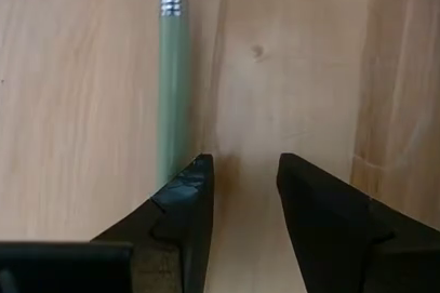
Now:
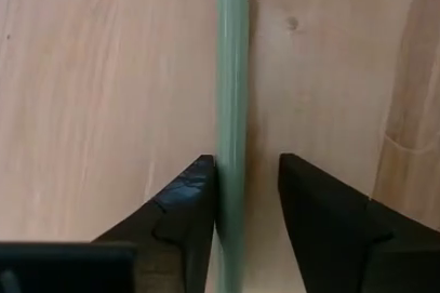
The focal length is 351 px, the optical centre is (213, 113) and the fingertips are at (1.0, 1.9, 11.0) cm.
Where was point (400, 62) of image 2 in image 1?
[362, 81]
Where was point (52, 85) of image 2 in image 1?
[42, 122]
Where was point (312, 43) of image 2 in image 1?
[277, 68]
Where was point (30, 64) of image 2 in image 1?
[22, 104]
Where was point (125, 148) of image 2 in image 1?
[109, 177]
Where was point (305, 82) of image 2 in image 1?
[273, 105]
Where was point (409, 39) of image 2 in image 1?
[368, 58]
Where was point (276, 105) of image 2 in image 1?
[248, 127]
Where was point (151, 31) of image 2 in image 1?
[128, 69]
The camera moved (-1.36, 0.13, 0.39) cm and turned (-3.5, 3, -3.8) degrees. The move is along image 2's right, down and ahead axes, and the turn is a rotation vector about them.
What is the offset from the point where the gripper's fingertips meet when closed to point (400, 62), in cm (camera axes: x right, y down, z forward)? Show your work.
Match in image 1: (362, 81)
Lens distortion: small
With the camera's turn undone = (362, 81) rotated by (3.5, -3, 3.8) degrees = (344, 69)
Parallax in x = 344 − 400 = -56 px
Pixels from centre = 344 − 213 = 131 px
Depth = (focal length × move right − pixels from centre × move ahead) ÷ parallax = (351 × (-1.36) − 131 × 0.39) ÷ (-56) = (-477.36 − 51.09) ÷ (-56) = -528.45 ÷ (-56) = 9.4 cm
Right of the camera = (x − centre x) × depth ÷ focal length = (400 − 213) × 9.4 ÷ 351 = 5.0 cm
Down from the camera = (y − centre y) × depth ÷ focal length = (62 − 113) × 9.4 ÷ 351 = -1.4 cm
From the fingertips = (right, down, depth) − fingertips = (5.0, -1.4, 9.4) − (1.0, 1.9, 11.0) = (4.0, -3.3, -1.6) cm
Between the fingers? no
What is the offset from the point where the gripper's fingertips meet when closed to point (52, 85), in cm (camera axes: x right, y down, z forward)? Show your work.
Match in image 1: (42, 122)
Lens distortion: small
With the camera's turn undone = (42, 122) rotated by (3.5, -3, 3.8) degrees = (19, 88)
Parallax in x = 19 − 52 = -33 px
Pixels from centre = 19 − 213 = -194 px
Depth = (focal length × move right − pixels from centre × move ahead) ÷ parallax = (351 × (-1.36) − (-194) × 0.39) ÷ (-33) = (-477.36 − (-75.66)) ÷ (-33) = -401.7 ÷ (-33) = 12.2 cm
Right of the camera = (x − centre x) × depth ÷ focal length = (52 − 213) × 12.2 ÷ 351 = -5.6 cm
Down from the camera = (y − centre y) × depth ÷ focal length = (85 − 113) × 12.2 ÷ 351 = -1.0 cm
From the fingertips = (right, down, depth) − fingertips = (-5.6, -1.0, 12.2) − (1.0, 1.9, 11.0) = (-6.6, -2.9, 1.2) cm
Between the fingers? no
